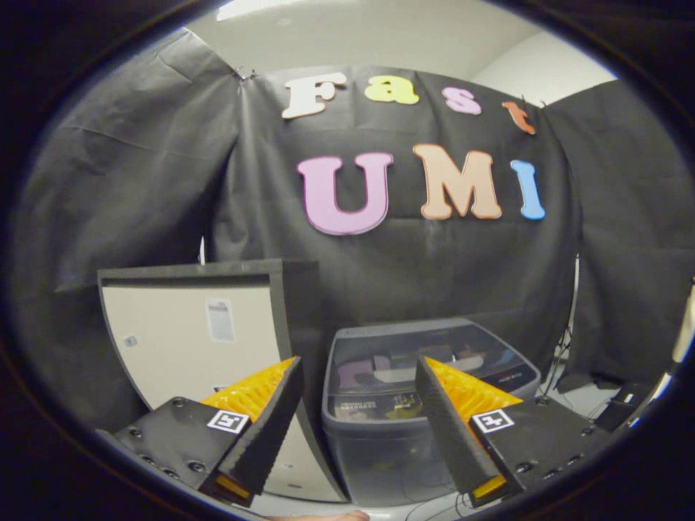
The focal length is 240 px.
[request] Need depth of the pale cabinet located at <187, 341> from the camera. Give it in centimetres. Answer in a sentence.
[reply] The estimated depth of the pale cabinet located at <187, 341> from the camera is 20.0 centimetres.
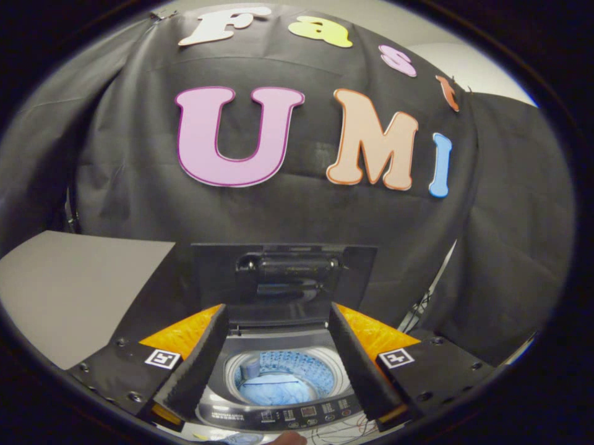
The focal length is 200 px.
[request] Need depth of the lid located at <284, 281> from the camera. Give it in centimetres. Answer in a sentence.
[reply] The estimated depth of the lid located at <284, 281> from the camera is 36.6 centimetres.
